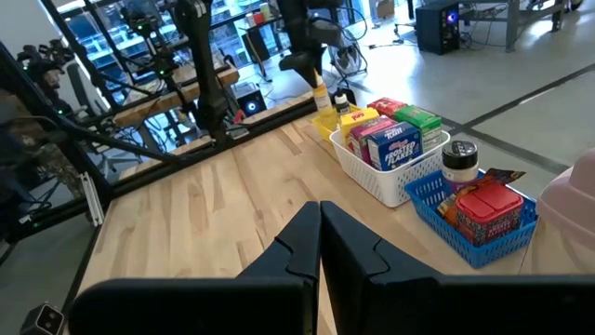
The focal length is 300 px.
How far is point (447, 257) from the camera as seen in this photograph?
415mm

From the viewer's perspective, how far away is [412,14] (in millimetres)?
4394

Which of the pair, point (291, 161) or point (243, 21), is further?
point (243, 21)

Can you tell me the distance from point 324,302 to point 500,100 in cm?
246.6

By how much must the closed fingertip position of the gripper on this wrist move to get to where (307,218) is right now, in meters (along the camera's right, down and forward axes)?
(-0.007, -0.003, -0.021)

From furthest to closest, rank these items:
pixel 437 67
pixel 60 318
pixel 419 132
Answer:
pixel 437 67, pixel 60 318, pixel 419 132

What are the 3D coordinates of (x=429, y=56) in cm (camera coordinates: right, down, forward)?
(151.8, -124.7, 343.0)

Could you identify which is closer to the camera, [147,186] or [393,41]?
[147,186]

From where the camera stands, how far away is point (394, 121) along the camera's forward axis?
0.505 metres

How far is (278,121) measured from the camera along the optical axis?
95.4 cm

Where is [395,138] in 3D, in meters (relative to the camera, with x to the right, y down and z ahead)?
(0.153, -0.042, 0.464)

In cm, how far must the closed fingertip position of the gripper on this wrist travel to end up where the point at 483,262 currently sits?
36.1

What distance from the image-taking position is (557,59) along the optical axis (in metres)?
2.502

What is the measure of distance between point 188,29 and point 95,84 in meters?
1.987

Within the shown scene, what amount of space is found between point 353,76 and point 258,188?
317.1 cm

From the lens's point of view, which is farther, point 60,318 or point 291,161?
point 291,161

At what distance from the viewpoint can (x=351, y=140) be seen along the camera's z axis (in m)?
0.548

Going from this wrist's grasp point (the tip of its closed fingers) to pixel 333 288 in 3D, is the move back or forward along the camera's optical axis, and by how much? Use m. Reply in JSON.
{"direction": "back", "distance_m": 0.023}

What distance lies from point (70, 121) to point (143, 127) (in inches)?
45.55

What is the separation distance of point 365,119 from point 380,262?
50.1cm

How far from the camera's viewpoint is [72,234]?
2.824ft

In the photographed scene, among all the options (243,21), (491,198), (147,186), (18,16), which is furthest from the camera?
(243,21)

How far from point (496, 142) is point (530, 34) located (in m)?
2.056

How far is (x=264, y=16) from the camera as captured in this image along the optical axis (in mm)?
4048

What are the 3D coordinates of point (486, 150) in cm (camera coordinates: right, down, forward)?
(117.4, -9.6, 184.8)

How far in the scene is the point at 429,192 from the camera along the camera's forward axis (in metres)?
0.480

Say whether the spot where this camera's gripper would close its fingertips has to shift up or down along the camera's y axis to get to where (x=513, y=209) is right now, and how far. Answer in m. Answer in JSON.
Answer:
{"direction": "down", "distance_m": 0.033}
